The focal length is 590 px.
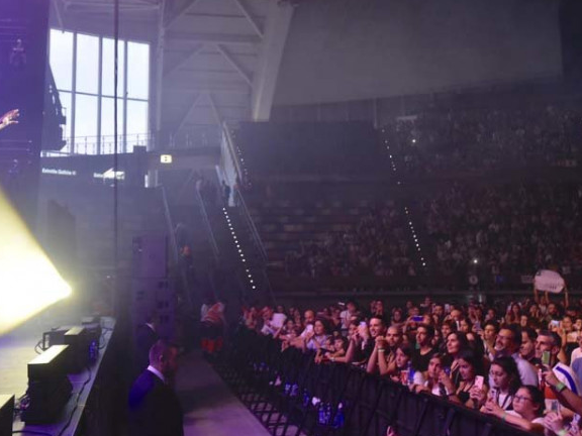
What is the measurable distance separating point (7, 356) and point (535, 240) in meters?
17.5

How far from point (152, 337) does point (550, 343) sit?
5.97 m

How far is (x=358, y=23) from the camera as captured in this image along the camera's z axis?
23.8 metres

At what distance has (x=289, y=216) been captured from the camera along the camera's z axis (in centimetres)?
2019

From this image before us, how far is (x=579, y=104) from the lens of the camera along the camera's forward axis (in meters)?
25.3

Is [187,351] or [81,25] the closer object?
[187,351]

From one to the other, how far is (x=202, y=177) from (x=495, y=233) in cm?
1267

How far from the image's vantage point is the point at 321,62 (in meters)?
24.7

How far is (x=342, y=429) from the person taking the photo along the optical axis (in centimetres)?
603

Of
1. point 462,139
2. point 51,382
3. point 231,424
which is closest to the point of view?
point 51,382

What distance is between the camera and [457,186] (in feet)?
72.6

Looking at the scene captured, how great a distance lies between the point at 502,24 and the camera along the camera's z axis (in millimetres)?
24603

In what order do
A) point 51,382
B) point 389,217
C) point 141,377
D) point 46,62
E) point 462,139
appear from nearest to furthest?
point 51,382 < point 141,377 < point 46,62 < point 389,217 < point 462,139

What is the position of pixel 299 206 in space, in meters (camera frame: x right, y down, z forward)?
(0.28, -0.41, 20.81)

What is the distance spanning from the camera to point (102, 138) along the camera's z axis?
95.0 ft

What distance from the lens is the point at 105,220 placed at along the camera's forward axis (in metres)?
19.4

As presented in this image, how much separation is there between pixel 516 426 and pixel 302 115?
2460 cm

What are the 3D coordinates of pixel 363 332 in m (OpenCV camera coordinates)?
(0.90, 1.44, 7.49)

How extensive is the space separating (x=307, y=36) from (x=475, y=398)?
20.2 m

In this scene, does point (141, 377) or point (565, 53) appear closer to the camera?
point (141, 377)

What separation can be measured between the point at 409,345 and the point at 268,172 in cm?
1584

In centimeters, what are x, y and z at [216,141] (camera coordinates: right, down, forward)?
(-357, -365, 2803)

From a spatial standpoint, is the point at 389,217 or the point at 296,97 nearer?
the point at 389,217
